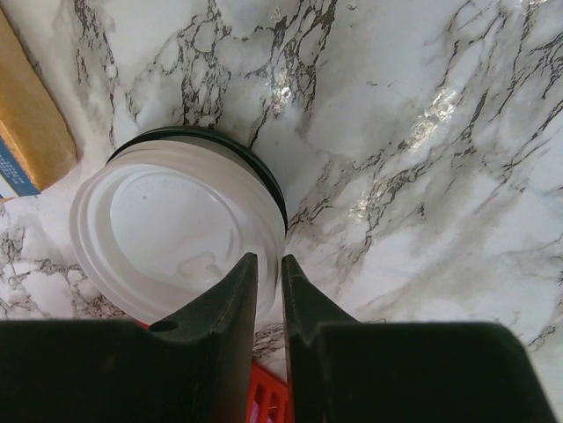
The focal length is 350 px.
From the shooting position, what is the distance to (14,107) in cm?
14.6

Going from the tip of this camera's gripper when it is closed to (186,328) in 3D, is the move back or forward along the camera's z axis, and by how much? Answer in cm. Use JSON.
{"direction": "back", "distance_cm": 8.0}

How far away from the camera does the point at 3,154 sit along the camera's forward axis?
0.150 metres

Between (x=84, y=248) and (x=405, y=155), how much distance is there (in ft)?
0.527

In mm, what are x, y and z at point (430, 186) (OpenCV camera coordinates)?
(70, -14, 163)

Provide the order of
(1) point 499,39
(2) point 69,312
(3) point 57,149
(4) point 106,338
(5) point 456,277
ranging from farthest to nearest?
(2) point 69,312, (5) point 456,277, (3) point 57,149, (1) point 499,39, (4) point 106,338

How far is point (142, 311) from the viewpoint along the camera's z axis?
0.183m

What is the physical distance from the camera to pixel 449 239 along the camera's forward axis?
17.7cm

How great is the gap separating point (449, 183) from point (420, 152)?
0.022 m

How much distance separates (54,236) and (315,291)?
20.3 cm

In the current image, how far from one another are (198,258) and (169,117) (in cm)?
7.1

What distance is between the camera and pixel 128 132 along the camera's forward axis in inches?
6.77

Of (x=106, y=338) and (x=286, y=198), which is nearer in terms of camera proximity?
(x=106, y=338)

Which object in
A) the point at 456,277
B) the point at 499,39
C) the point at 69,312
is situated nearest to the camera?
the point at 499,39

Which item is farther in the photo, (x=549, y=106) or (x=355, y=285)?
(x=355, y=285)

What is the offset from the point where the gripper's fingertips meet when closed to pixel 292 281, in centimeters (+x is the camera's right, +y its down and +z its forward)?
(0.9, 0.1, -4.5)

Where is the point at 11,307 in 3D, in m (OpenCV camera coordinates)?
(-0.223, 0.075, 0.279)

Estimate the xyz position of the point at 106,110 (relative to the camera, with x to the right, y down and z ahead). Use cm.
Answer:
(-8.6, -5.1, 16.7)

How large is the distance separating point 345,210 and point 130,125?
0.379 ft

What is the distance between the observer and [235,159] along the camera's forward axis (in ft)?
0.503

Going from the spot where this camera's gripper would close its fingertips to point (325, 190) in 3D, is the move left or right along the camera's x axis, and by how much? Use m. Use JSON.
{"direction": "right", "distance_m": 0.027}

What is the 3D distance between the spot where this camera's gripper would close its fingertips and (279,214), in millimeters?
25

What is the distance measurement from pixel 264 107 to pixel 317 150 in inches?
1.23

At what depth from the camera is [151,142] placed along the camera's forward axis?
0.146 metres

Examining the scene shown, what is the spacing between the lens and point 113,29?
145 millimetres

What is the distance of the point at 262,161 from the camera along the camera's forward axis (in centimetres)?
16.9

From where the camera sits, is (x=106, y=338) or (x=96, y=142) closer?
(x=106, y=338)
